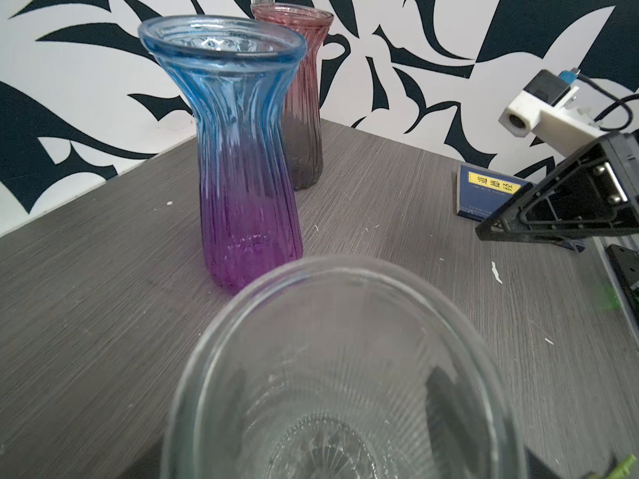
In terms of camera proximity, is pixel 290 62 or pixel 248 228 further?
pixel 248 228

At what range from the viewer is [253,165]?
20.4 cm

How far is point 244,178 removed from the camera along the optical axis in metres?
0.207

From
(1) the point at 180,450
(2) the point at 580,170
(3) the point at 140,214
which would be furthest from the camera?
(3) the point at 140,214

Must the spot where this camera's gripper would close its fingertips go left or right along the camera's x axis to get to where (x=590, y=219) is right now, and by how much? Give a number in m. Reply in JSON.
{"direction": "right", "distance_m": 0.192}

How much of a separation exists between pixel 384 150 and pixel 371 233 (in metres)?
0.248

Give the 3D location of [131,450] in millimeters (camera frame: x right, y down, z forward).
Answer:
(-136, 144, 209)

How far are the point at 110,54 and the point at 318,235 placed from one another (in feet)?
1.282

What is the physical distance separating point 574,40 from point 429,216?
0.380m

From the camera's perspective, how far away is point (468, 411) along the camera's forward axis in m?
0.160

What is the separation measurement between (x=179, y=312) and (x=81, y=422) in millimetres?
96

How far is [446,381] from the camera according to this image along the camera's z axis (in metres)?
0.184

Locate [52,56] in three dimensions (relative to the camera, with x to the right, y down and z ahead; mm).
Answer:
(-333, -214, 347)

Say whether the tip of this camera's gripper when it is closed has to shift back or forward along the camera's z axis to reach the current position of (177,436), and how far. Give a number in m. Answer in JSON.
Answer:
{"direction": "back", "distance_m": 0.025}

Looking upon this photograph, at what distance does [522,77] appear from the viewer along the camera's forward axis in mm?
476

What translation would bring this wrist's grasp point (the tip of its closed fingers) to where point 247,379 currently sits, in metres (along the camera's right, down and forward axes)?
(-0.054, 0.044, 0.099)

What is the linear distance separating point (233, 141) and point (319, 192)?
257 mm

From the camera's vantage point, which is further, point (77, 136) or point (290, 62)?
point (77, 136)

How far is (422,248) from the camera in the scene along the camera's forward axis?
36.8 centimetres

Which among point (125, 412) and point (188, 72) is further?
point (125, 412)

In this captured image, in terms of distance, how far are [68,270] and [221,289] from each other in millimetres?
166

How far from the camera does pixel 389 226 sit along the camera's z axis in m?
0.394

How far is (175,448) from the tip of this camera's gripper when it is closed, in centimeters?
4.8

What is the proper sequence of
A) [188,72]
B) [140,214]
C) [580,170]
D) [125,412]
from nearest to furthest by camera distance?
[188,72], [580,170], [125,412], [140,214]

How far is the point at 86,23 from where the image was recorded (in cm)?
36.3

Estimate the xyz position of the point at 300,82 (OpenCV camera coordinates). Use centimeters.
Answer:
(-2.4, -19.1, 34.2)

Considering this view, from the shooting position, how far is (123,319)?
275 mm
